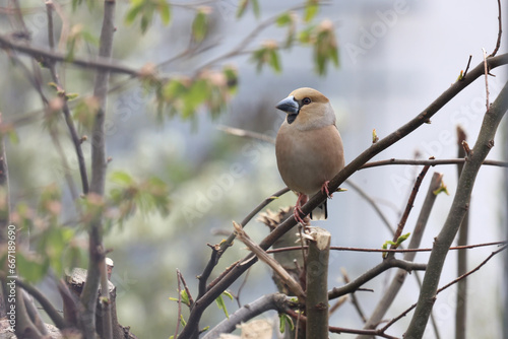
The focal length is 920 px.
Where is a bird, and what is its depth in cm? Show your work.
Pixel: (308, 147)
Edge pixels: (306, 87), (312, 219)
Size in pixels = sqrt((312 - 306)^2 + (219 - 87)^2) = 132 px
Actual size: about 13.5 cm
Depth = focal length * actual size / size in pixels = 920 * 13.5 / 132 = 94.1 cm
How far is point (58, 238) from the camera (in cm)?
71.6
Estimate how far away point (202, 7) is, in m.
0.872
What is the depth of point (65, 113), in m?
0.787
